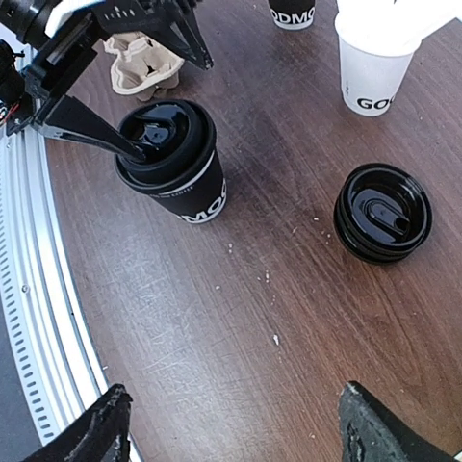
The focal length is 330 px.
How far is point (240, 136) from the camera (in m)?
0.374
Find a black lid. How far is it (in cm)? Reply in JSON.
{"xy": [382, 211], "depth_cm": 27.7}
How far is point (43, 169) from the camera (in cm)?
43.1
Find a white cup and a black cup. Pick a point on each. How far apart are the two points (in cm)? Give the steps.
White cup: pixel (373, 64), depth ≈ 26.5 cm
Black cup: pixel (172, 132), depth ≈ 24.2 cm
Offset across the image ≈ 20.0 cm
Depth offset = 26.5 - 24.2 = 2.3 cm
Straight-line distance = sqrt(offset across the image^2 + depth offset^2) = sqrt(20.0^2 + 2.3^2) = 20.1 cm
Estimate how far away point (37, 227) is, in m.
0.395
